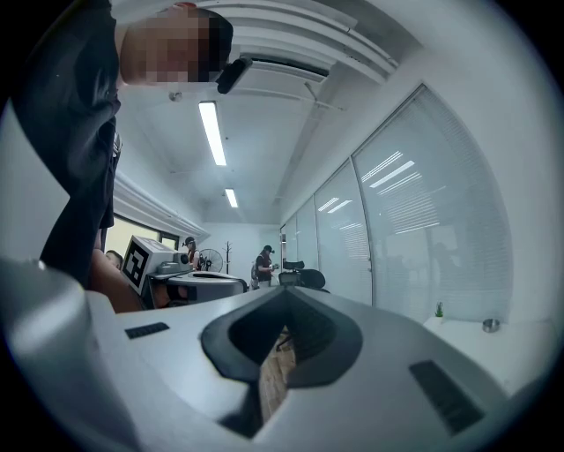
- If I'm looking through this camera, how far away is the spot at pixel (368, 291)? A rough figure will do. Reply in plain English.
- Relative to the camera, the spot at pixel (368, 291) sits at a depth of 112 cm.
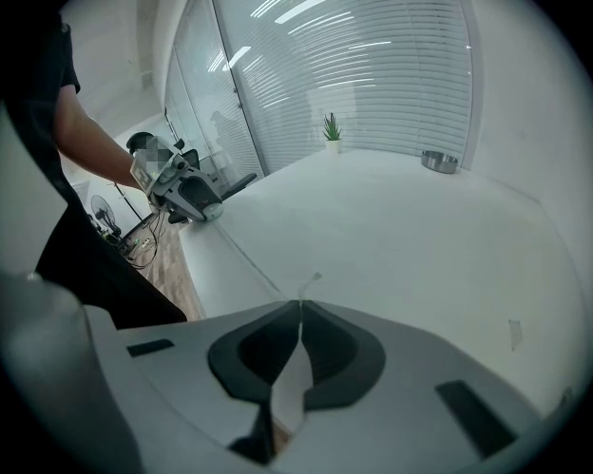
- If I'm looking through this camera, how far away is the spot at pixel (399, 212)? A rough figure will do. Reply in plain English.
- Relative to the camera, the spot at pixel (399, 212) sits at a depth of 19 cm.
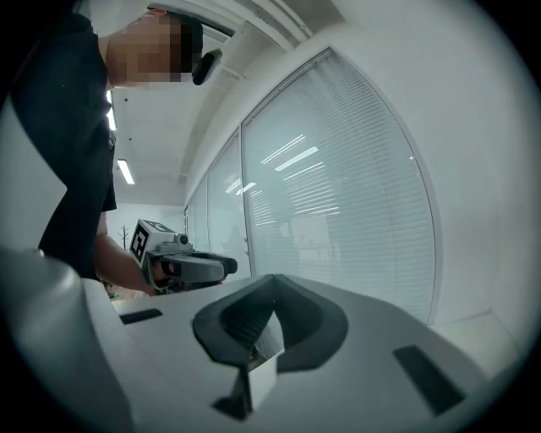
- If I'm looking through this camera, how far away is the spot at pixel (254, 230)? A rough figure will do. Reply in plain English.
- Relative to the camera, the spot at pixel (254, 230) sits at a depth of 100 cm.
